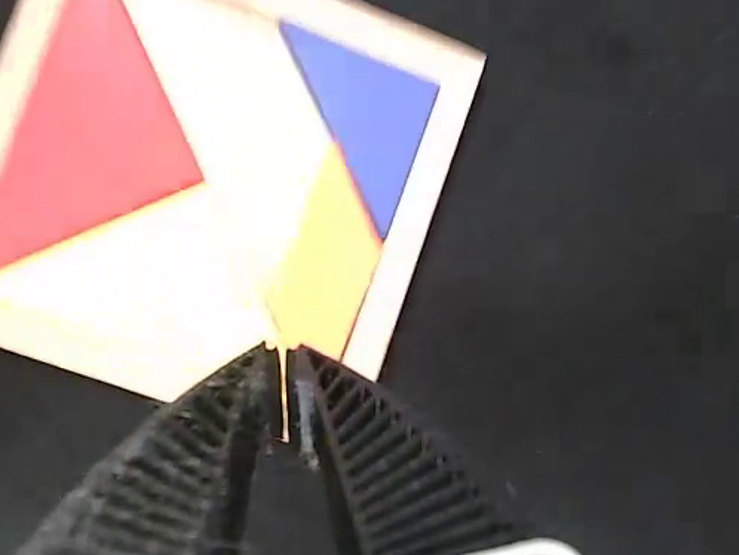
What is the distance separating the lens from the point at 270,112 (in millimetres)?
184

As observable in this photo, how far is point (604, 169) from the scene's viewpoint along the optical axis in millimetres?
200

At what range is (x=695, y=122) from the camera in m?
0.205

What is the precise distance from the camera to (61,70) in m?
0.175

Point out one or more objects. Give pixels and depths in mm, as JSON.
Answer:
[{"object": "tray", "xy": [413, 212], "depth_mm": 188}]

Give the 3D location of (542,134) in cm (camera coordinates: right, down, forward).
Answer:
(5.0, -4.1, 19.8)

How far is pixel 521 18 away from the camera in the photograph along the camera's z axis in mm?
196

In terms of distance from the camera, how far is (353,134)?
186 millimetres

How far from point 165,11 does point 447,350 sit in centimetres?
12.2

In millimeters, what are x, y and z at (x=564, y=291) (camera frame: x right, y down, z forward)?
(56, 4, 199)

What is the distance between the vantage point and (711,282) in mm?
205

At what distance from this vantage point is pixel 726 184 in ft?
0.676

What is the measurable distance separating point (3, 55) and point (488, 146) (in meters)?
0.133

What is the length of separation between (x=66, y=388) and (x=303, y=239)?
74 millimetres

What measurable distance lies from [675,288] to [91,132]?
171 millimetres
